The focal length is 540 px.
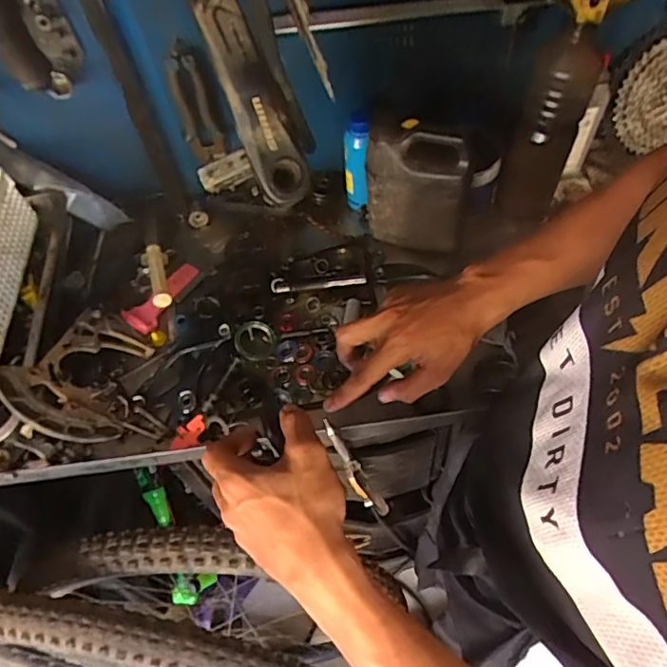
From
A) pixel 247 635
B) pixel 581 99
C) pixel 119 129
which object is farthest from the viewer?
pixel 247 635

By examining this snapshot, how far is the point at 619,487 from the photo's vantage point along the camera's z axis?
0.865 feet

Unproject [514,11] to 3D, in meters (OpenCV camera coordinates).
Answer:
(0.210, -0.374, 0.633)

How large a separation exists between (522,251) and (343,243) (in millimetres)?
349

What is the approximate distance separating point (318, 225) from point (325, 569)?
1.896ft

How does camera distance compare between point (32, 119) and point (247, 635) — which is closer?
point (32, 119)

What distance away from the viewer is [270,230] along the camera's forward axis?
824mm

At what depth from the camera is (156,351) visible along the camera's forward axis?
0.71 metres

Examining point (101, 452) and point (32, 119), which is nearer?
point (101, 452)

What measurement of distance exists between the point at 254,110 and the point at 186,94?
12.45 inches

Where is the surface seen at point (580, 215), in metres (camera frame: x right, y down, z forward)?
(0.222, -0.107, 0.491)

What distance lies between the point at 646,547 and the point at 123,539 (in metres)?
0.71

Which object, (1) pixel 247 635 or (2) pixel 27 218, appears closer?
(2) pixel 27 218

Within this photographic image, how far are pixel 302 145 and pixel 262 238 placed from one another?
1.040 ft

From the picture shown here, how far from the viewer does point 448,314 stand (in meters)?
0.48

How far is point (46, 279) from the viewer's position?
26.62 inches

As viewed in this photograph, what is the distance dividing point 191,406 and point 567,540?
0.46m

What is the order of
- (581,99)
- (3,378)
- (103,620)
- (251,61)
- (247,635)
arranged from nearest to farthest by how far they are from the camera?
(251,61) → (3,378) → (581,99) → (103,620) → (247,635)

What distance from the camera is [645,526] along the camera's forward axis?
0.24 metres

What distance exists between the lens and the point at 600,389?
314mm

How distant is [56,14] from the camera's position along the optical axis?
0.65 metres

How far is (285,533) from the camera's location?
0.36 m

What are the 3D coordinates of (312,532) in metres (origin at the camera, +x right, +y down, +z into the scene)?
(-0.014, 0.129, 0.354)
